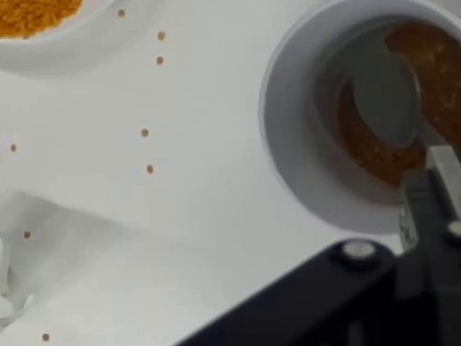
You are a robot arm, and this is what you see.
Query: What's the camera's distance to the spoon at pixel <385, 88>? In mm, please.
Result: Around 343mm.
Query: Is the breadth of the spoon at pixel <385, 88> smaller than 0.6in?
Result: no
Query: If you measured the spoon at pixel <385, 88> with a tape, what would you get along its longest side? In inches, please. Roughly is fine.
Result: around 2in
